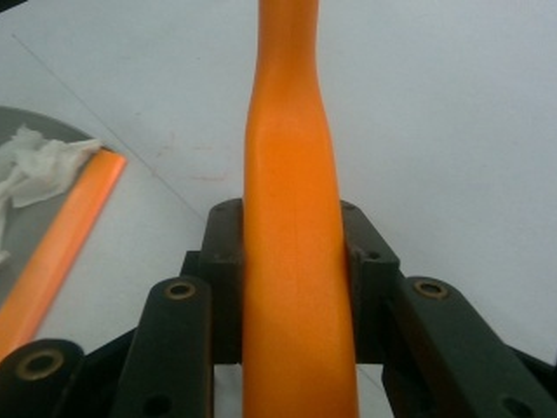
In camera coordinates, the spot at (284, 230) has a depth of 0.085 metres.
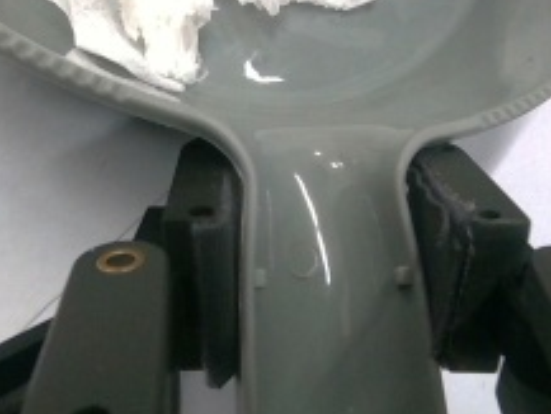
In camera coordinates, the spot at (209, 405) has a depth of 0.108 metres.
